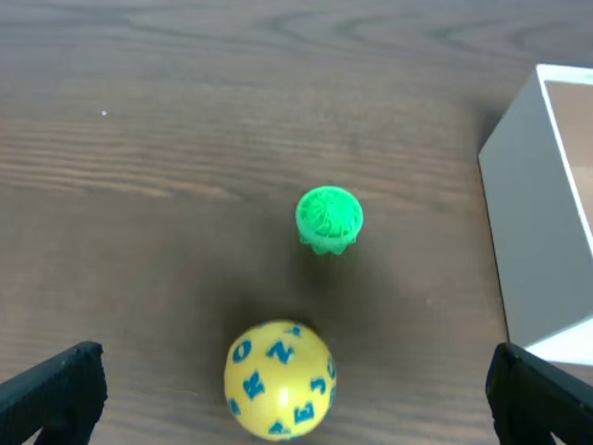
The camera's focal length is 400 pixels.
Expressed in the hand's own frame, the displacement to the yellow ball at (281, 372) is 0.5 cm left, 9.4 cm down and 8.7 cm forward.
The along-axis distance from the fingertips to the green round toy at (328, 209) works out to 21.3 cm.
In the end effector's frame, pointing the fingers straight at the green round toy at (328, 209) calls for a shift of 2.8 cm right and 5.5 cm down.
